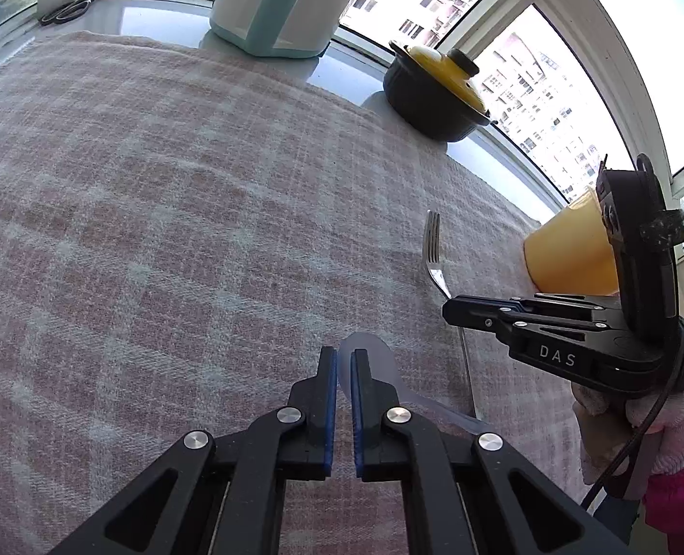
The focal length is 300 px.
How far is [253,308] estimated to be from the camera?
5.77 inches

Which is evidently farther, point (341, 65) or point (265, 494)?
point (341, 65)

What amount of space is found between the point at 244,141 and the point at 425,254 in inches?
6.39

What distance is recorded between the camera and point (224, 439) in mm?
67

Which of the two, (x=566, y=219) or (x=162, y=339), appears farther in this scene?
(x=566, y=219)

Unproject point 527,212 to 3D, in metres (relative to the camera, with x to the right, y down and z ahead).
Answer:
(0.339, -0.120, 0.460)

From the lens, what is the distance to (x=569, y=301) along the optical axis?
0.17 metres

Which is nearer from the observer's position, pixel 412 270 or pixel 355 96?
pixel 412 270

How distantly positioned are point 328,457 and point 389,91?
1.344ft

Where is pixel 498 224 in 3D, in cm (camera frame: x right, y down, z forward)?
(20.0, -6.8, 34.2)

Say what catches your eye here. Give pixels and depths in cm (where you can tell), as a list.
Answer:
- fork (434,262): 22.9 cm
- clear plastic spoon (379,357)
- orange cup (568,256): 28.5 cm
- pink checked cloth (146,217): 13.5 cm

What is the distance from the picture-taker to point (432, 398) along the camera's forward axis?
0.18m

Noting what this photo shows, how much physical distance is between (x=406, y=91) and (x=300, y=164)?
0.716 feet

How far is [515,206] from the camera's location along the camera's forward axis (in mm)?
419

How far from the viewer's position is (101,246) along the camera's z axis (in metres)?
0.12

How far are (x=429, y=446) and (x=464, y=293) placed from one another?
0.20 m

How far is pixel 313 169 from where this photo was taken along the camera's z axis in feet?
0.70

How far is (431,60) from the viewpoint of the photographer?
288 millimetres
